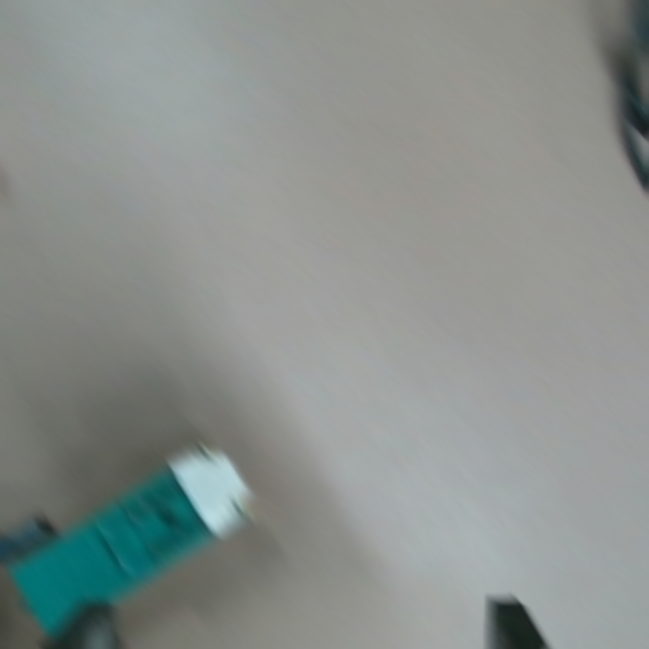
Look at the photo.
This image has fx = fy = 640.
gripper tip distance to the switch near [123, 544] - 0.201 m
